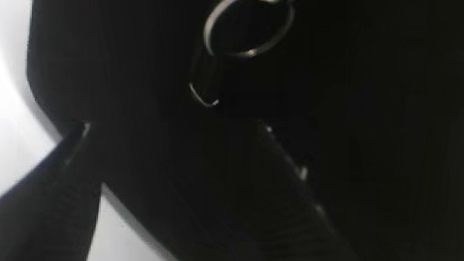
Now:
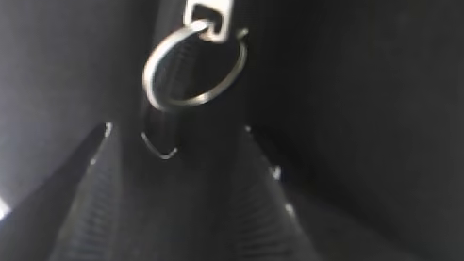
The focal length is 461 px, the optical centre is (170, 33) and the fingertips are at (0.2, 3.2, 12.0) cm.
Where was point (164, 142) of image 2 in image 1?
[208, 93]
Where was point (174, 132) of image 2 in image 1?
[218, 84]
